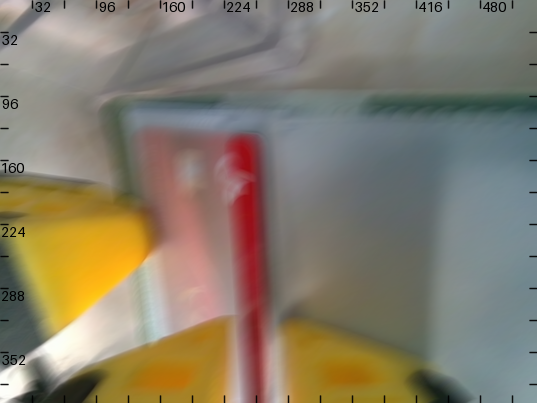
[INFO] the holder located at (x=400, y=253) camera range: 6.5 cm.
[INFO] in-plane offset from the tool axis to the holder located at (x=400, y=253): 2.6 cm right, then 3.6 cm up.
